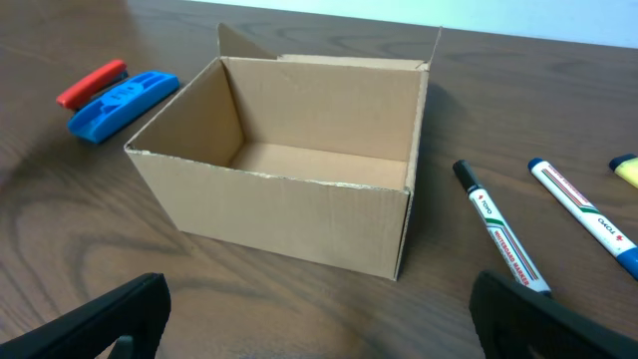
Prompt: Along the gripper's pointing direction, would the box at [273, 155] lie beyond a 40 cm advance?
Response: No

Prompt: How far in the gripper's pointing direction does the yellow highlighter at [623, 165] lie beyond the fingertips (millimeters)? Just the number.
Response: 191

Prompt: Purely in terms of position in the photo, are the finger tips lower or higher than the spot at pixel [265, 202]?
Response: Lower

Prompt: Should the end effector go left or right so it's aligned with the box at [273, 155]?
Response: left

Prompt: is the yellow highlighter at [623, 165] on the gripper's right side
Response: Yes

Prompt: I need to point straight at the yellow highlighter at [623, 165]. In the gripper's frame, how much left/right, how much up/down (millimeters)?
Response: right: 269, then down: 35

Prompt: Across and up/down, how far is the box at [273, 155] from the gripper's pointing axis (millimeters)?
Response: left: 46, then down: 49

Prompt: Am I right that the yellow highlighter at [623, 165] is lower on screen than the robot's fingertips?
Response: No

